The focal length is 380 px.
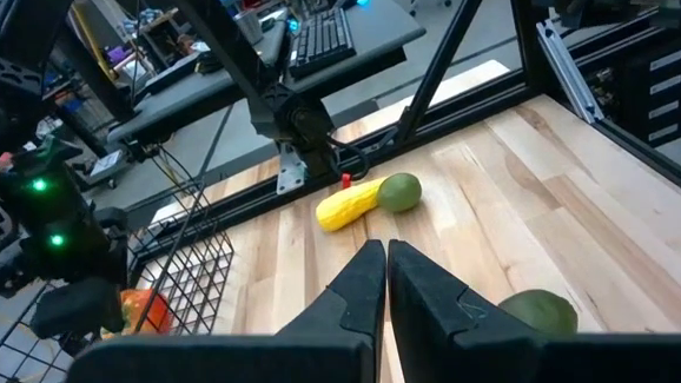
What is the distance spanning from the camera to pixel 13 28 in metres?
0.334

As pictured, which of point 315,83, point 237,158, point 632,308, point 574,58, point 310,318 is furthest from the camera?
point 237,158

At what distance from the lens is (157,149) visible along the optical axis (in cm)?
102.1

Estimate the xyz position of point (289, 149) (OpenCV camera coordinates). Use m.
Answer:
(-0.096, -0.080, 0.720)

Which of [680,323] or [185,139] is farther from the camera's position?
[185,139]

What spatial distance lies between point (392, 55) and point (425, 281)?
857 mm

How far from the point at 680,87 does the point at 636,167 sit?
283 mm

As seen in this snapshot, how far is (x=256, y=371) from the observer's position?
0.036 metres

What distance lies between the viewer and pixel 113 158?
4.017m

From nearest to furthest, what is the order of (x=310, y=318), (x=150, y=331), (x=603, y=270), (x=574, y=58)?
1. (x=310, y=318)
2. (x=603, y=270)
3. (x=150, y=331)
4. (x=574, y=58)

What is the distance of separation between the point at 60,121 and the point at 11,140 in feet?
14.709

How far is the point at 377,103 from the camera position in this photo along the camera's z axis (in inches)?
100.79

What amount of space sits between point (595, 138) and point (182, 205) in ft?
2.385

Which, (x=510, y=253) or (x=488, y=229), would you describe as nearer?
(x=510, y=253)

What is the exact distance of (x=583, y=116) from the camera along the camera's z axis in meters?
0.478

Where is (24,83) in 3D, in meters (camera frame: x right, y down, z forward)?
(-0.278, -0.095, 0.338)

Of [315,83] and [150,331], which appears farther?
[315,83]

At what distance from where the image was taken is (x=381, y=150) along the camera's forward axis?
603mm

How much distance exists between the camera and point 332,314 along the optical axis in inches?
2.54

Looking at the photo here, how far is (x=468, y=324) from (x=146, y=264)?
72.2 cm

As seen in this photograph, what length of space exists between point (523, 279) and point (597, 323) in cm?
7.0

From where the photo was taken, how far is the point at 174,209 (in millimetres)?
798

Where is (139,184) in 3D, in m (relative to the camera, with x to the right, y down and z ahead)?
(-1.828, -0.065, 3.507)
